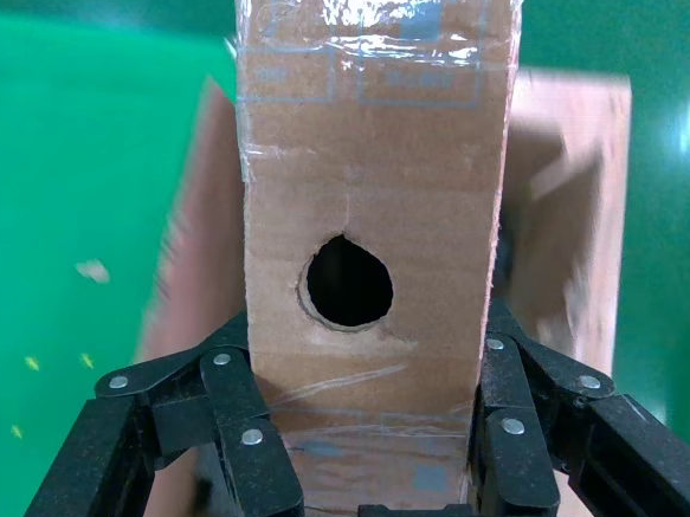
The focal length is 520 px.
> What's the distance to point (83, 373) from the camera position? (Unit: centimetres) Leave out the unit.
54.6
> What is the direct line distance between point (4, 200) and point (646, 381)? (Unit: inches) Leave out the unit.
27.0
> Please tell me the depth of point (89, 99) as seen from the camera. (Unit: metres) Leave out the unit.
0.544
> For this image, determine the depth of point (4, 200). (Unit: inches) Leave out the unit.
21.7
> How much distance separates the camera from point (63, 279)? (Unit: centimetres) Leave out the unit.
54.7
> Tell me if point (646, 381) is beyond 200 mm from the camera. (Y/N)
Y
